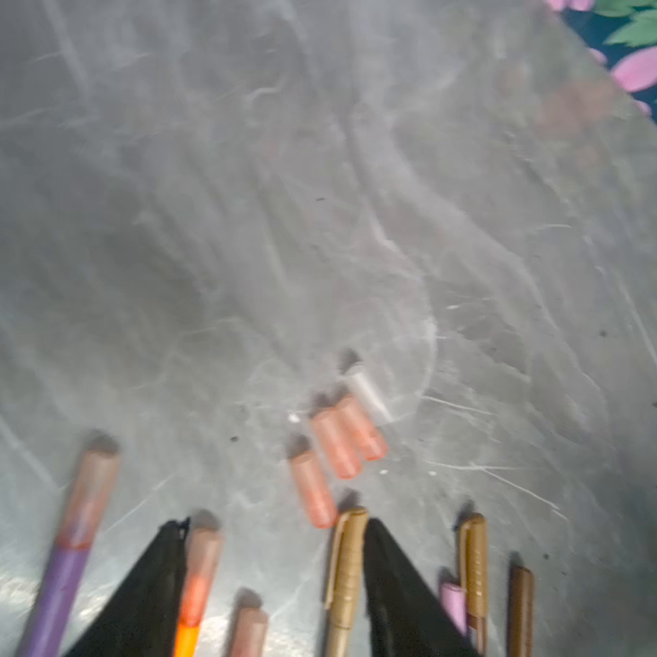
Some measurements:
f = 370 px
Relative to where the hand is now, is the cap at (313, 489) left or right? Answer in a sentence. Aligning the TCP with the cap at (313, 489) requires a shift to the right.
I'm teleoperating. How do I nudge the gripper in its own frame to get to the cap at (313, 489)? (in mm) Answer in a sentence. In the tool frame, the offset from the fingertips to the cap at (313, 489) is 22 mm right, 71 mm down and 79 mm forward.
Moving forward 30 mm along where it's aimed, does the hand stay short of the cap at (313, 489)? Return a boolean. true
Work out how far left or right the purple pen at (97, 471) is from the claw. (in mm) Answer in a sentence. Lining my fingers up with the purple pen at (97, 471) takes a sideways move of 81 mm left.
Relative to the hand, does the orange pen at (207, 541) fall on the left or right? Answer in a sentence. With respect to the fingers, the orange pen at (207, 541) is located on the left.
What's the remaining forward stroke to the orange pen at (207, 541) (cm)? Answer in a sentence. Looking down the gripper's axis, the fingertips are behind the orange pen at (207, 541) by 5.9 cm.
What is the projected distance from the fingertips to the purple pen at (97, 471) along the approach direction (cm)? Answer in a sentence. Depth-wise, along the approach, the purple pen at (97, 471) lies in front of the fingers by 6.5 cm.
